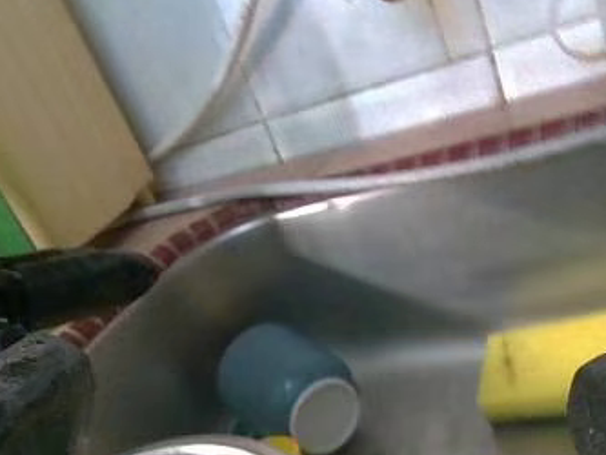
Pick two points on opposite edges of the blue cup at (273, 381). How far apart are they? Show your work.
Physical size ~ 11.3 cm
Endpoints: (220, 360), (359, 416)
Size in the image = sqrt((359 - 220)**2 + (416 - 360)**2) = 150 px
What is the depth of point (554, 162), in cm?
43.2
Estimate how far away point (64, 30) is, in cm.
59.6
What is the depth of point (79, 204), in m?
0.579
